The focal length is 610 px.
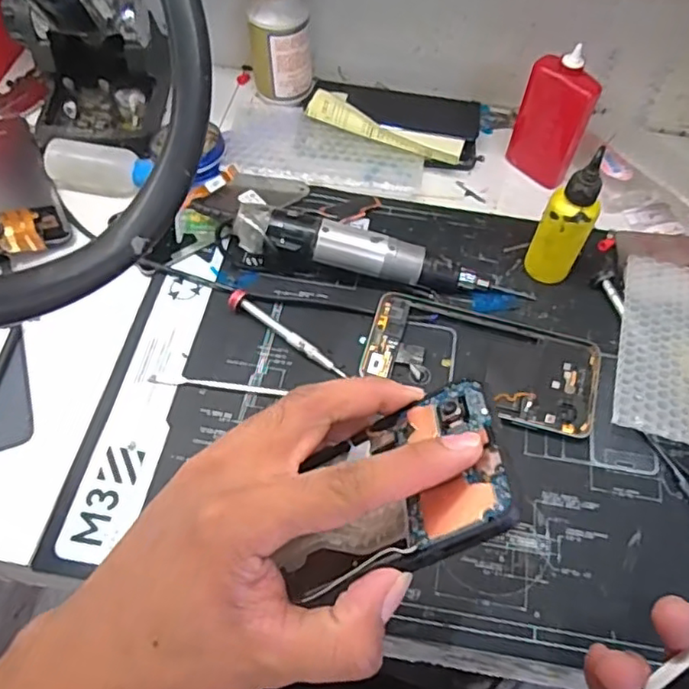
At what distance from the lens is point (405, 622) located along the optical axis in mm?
357

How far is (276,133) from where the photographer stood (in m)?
0.55

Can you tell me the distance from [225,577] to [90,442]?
24.4 cm

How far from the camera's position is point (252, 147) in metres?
0.54

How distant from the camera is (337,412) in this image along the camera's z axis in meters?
0.25

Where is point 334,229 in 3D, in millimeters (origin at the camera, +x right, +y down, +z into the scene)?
(-7, -85, 452)

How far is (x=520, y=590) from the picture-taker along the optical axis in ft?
1.21

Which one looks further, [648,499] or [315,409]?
[648,499]

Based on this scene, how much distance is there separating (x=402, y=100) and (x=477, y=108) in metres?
0.07

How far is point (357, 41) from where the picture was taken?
0.56 m

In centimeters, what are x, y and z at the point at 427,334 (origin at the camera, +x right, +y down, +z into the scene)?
(6.2, -0.8, 45.6)

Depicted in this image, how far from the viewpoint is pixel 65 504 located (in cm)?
39.2

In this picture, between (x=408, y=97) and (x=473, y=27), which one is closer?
(x=473, y=27)

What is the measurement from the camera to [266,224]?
45.0cm

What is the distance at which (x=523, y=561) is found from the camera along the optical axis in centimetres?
37.8

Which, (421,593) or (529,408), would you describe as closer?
(421,593)

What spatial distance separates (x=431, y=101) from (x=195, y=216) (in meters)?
0.27

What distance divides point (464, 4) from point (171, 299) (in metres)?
0.35

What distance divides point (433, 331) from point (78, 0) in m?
0.36

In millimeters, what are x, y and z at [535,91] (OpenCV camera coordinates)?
(154, -204, 486)

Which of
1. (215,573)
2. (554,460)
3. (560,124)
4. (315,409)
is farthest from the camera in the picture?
(560,124)

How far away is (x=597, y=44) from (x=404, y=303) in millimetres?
286

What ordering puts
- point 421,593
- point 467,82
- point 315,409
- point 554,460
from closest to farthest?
point 315,409
point 421,593
point 554,460
point 467,82
